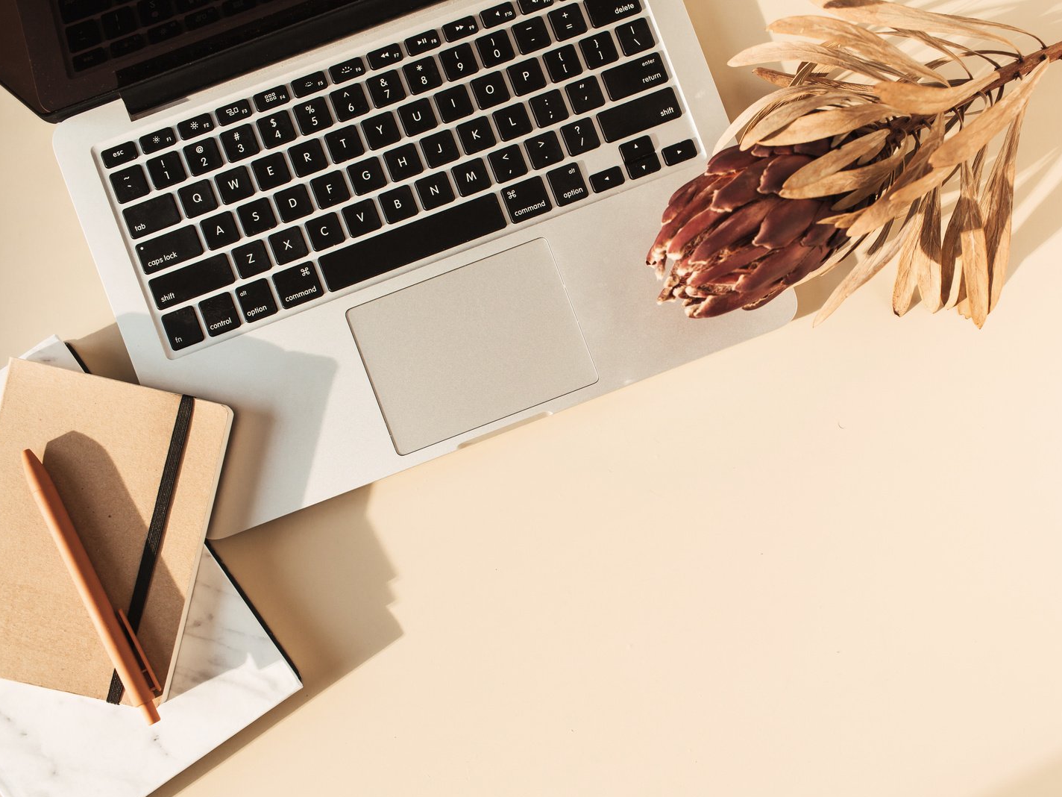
the pen clip seen at (139, 654) grip opening: 4 millimeters
the pen seen at (92, 590) aperture needed: 11 millimeters
the black elastic band seen at (157, 526) width, estimated: 6 millimeters
the black elastic band seen at (157, 526) size along longest axis: 150 millimeters
the pen seen at (92, 590) tip-to-tip length: 140 millimeters
